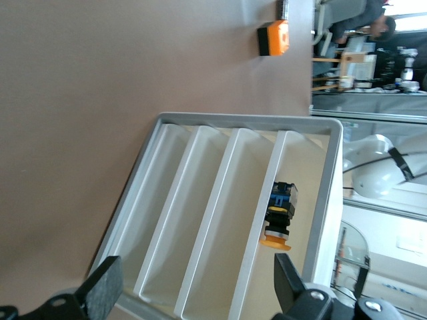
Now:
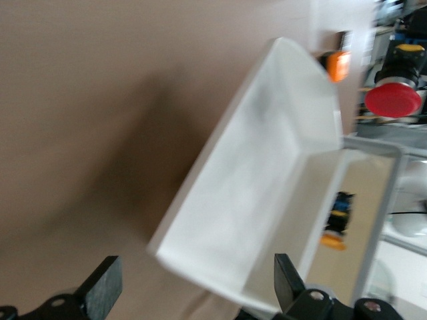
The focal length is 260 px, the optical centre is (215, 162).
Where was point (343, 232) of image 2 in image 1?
[286, 229]
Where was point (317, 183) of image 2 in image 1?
[254, 175]
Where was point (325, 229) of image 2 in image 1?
[266, 230]
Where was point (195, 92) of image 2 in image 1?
[95, 89]
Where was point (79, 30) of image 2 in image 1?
out of view
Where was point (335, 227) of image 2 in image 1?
[276, 226]
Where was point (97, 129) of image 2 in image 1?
out of view
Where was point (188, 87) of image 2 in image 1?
[82, 84]
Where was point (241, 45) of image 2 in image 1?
[150, 25]
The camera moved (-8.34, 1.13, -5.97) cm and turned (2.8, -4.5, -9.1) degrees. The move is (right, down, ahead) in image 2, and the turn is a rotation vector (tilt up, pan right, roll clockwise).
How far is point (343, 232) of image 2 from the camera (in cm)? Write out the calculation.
Same point in image 1: (286, 229)
Lens distortion: small
Without the rotation = (286, 229) rotated by (-2.8, 4.5, 9.1) degrees = (297, 257)
Disparity in x = 297 - 343 = -46 px
Pixels from centre = 297 - 215 = 82 px
Depth = (focal length * move right - pixels from centre * move ahead) / disparity = (260 * (-8.34) - 82 * (-5.97)) / (-46) = (-2168.4 - (-489.54)) / (-46) = -1678.86 / (-46) = 36.5 cm
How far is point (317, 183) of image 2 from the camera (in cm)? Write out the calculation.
Same point in image 1: (254, 175)
Lens distortion: small
Without the rotation = (254, 175) rotated by (-2.8, 4.5, 9.1) degrees = (272, 196)
Disparity in x = 272 - 317 = -45 px
Pixels from centre = 272 - 215 = 57 px
Depth = (focal length * move right - pixels from centre * move ahead) / disparity = (260 * (-8.34) - 57 * (-5.97)) / (-45) = (-2168.4 - (-340.29)) / (-45) = -1828.11 / (-45) = 40.6 cm
